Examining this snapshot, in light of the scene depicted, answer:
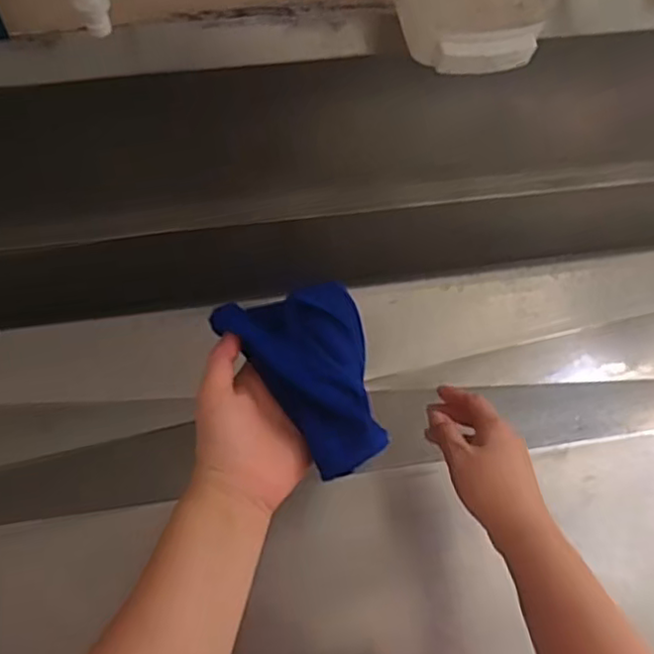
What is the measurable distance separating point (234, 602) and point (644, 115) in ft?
2.797

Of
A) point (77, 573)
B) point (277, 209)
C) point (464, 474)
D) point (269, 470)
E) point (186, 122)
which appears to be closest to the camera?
point (269, 470)

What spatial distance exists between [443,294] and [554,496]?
0.381 m

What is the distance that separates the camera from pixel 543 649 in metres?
0.445

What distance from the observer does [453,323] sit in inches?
39.01

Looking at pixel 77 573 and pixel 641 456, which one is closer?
pixel 641 456

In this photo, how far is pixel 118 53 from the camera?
0.540m

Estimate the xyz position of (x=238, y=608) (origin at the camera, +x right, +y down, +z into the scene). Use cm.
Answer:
(-5.7, 17.4, 41.0)

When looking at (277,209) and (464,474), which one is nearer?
(464,474)

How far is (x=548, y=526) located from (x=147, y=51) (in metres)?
0.500

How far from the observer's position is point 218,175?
792 mm

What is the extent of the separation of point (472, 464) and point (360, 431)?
9.4 cm

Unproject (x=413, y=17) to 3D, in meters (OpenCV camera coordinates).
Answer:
(0.071, -0.255, 0.513)

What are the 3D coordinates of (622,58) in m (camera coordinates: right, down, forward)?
(0.399, -0.365, 0.875)

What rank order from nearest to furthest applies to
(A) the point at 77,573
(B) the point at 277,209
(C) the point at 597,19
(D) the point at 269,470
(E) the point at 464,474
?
1. (D) the point at 269,470
2. (E) the point at 464,474
3. (C) the point at 597,19
4. (B) the point at 277,209
5. (A) the point at 77,573

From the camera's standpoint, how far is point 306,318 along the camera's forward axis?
1.558 feet

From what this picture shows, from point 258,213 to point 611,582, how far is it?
56.3 cm

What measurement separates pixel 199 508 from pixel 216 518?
12 millimetres

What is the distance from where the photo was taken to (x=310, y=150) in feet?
2.589

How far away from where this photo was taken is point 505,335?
0.987 metres

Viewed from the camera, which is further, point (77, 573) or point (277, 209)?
point (77, 573)

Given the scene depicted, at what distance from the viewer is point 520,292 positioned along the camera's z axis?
963mm

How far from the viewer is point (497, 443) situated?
500 millimetres
